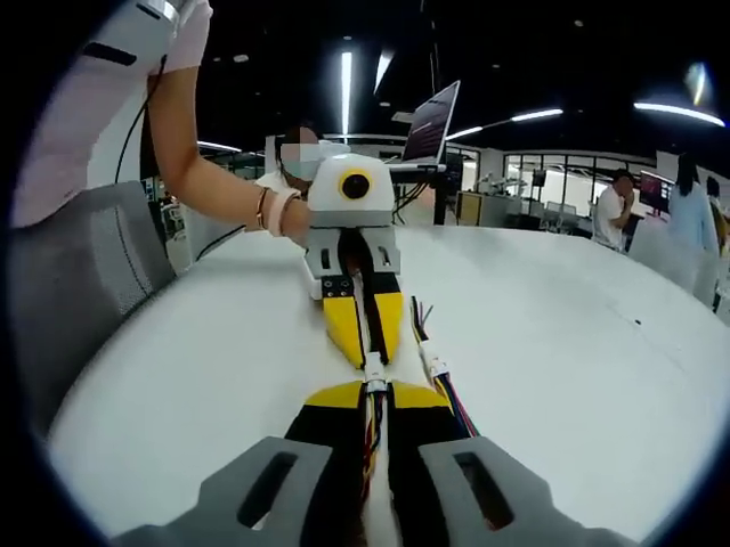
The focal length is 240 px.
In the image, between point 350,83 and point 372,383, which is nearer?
point 372,383

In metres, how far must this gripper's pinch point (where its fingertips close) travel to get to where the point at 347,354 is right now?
0.035

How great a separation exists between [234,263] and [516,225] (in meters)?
5.358

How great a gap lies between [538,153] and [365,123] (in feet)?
15.438

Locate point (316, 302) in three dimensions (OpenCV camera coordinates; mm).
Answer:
(-54, 23, 222)

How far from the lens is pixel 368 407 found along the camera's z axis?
11.8 centimetres

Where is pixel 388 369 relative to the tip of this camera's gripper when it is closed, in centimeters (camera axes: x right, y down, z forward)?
(-0.2, 0.2, 1.7)

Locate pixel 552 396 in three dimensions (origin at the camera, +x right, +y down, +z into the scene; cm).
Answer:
(11.3, 7.5, 10.8)

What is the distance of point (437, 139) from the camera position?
510 millimetres

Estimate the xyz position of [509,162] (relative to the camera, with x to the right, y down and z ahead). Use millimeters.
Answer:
(3768, -3230, 5389)

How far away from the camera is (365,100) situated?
4.041 metres

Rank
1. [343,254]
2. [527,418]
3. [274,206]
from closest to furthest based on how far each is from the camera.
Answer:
1. [527,418]
2. [343,254]
3. [274,206]

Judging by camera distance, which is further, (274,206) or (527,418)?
(274,206)

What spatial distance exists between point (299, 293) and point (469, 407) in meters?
0.189

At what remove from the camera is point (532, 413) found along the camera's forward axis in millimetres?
101

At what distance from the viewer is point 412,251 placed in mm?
383

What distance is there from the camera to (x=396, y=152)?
19.650 ft

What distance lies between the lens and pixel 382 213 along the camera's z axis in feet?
0.706

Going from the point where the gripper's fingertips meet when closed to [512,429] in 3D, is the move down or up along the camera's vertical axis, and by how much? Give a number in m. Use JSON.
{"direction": "down", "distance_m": 0.025}

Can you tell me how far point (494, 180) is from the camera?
4.896 m

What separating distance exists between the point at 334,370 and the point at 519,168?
277.71 inches

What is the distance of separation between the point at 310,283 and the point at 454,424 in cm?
14.2

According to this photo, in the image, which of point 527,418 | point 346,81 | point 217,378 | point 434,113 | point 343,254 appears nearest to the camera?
point 527,418

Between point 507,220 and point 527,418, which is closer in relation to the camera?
point 527,418

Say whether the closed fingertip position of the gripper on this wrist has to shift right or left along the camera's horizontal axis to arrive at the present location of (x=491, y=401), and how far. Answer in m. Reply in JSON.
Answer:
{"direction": "right", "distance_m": 0.056}

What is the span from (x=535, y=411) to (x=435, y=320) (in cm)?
11.3

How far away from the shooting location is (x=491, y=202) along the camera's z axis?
177.61 inches
